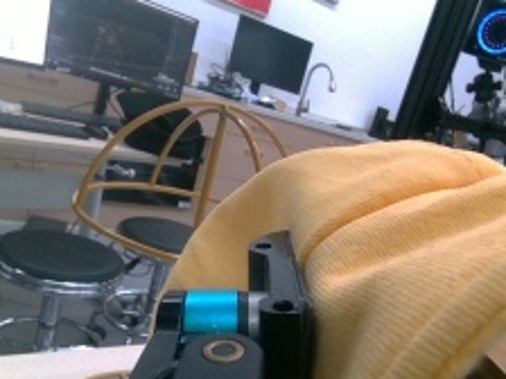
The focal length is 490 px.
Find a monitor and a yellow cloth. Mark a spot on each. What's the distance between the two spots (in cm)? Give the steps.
Monitor: pixel (269, 55), depth ~ 332.1 cm
Yellow cloth: pixel (387, 231), depth ~ 9.6 cm
Gap in the image plane ~ 133.8 cm
Depth gap = 332.1 - 9.6 = 322.5 cm
Straight-line distance = sqrt(gap in the image plane**2 + depth gap**2) = sqrt(133.8**2 + 322.5**2) = 349.2 cm
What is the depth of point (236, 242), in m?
0.172
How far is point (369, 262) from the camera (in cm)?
9.2
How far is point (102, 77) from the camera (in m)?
1.777
